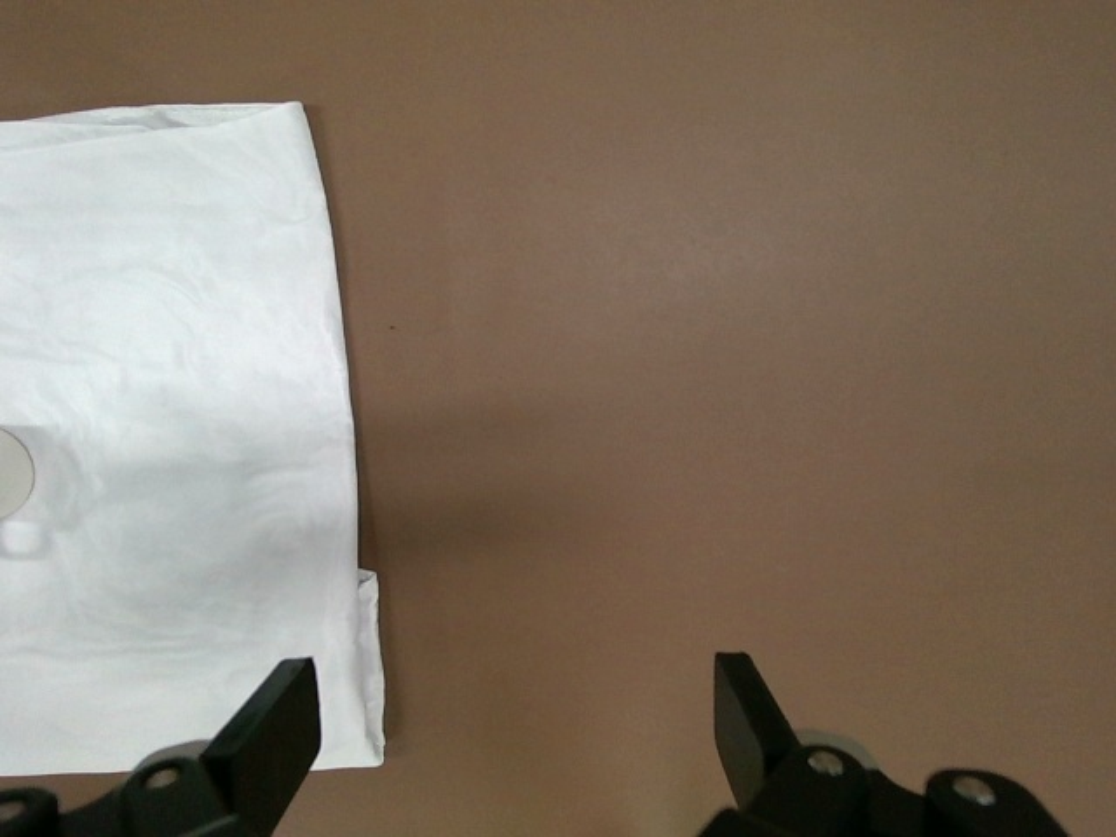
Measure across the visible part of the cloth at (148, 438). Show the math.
Physical span ≈ 30.6 cm
Edge pixels: (20, 441), (353, 435)
Span in the image = √((353 - 20)² + (441 - 435)²) = 333 px
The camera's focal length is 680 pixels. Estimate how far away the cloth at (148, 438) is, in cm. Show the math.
Depth = focal length × physical span / span in the image = 680 × 30.6 / 333 = 62.5 cm
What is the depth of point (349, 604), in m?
0.605
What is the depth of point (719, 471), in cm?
60.1
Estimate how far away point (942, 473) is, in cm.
59.5
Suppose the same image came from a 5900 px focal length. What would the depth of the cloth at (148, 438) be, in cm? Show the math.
Depth = focal length × physical span / span in the image = 5900 × 30.6 / 333 = 542.2 cm
